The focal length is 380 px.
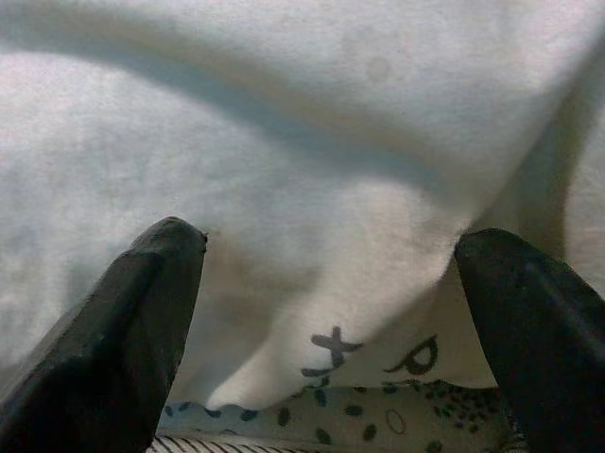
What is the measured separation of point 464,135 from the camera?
7.7cm

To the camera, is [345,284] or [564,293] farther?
[345,284]

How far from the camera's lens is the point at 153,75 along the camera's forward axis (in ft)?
0.30

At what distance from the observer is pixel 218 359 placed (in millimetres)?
125

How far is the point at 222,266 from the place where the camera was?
105mm

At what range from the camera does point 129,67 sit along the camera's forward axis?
0.307 feet

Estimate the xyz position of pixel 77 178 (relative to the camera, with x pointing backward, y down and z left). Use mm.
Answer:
(-101, -12, 59)

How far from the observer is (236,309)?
0.11 m

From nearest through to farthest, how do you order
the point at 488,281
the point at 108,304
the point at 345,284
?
1. the point at 108,304
2. the point at 488,281
3. the point at 345,284

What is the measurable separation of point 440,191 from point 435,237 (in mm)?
13

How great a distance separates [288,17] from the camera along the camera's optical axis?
74 mm

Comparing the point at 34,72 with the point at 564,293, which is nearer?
the point at 564,293

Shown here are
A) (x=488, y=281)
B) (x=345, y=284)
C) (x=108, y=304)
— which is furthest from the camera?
(x=345, y=284)

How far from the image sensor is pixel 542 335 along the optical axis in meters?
0.07

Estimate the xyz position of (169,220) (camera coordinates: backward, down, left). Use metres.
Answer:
(-0.096, -0.001, 0.033)

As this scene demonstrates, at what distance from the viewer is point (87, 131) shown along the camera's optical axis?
0.323 feet

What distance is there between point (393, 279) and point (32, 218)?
97 millimetres

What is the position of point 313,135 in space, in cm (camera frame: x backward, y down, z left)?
(-9.0, -2.0, -0.3)

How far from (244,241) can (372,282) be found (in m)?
0.04

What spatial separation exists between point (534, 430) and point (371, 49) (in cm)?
7.8
